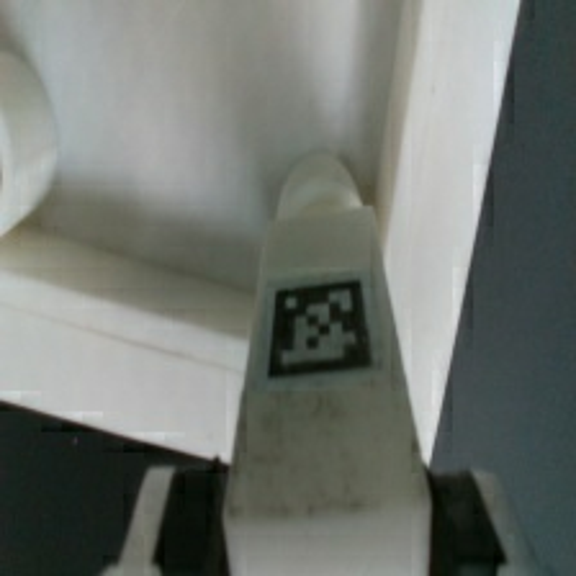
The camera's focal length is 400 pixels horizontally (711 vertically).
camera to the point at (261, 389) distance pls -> 0.073 m.
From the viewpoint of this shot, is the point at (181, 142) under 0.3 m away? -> Yep.
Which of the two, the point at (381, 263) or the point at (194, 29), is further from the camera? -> The point at (194, 29).
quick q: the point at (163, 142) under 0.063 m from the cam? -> Nope.
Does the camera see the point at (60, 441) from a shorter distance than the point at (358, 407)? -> Nope.
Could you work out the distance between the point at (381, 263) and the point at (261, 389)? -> 0.039 m.
